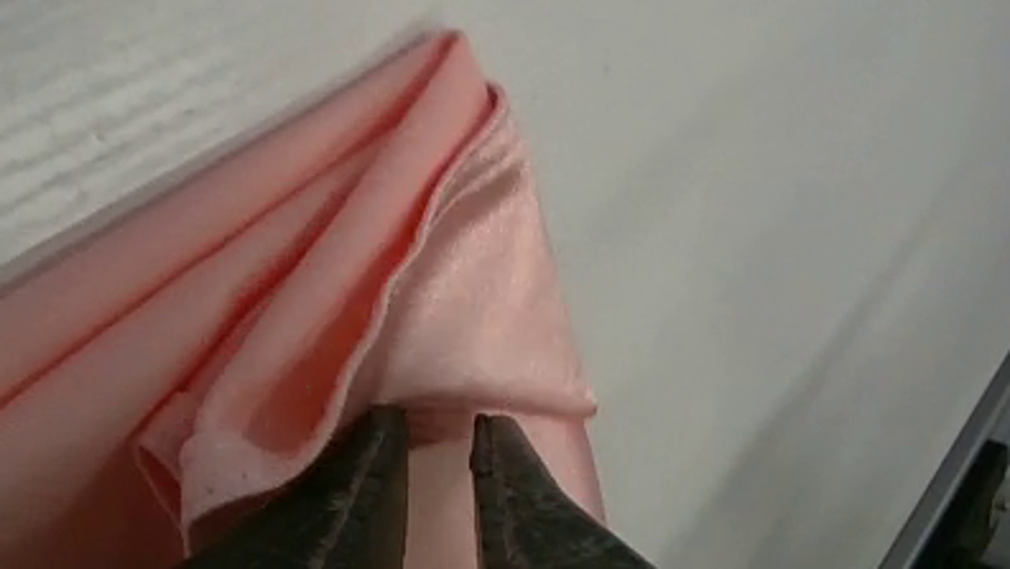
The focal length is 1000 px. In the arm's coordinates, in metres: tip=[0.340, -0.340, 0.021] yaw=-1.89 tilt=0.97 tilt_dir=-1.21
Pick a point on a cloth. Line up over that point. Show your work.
Cloth: pixel (47, 450)
Where the gripper would land: (419, 419)
Gap right in the image ≈ -0.054 m
Gap up in the image ≈ 0.014 m, after correcting for the viewing angle (in raw pixels, the point is below the landing spot)
Image right, in the arm's axes = (cos(yaw), sin(yaw)) = (cos(-1.89), sin(-1.89)) = (-0.314, -0.949)
Image up, in the arm's axes = (-sin(yaw), cos(yaw)) = (0.949, -0.314)
Move = gap right × image right + gap up × image up = -0.054 × (-0.314, -0.949) + 0.014 × (0.949, -0.314) = (0.030, 0.047) m
Goal = tip + move = (0.340, -0.340) + (0.030, 0.047) = (0.370, -0.293) m
Length of the move = √(0.030² + 0.047²) = 0.056 m
Lined up to begin with (within 0.02 m)? 0.056 ≥ 0.02, so no
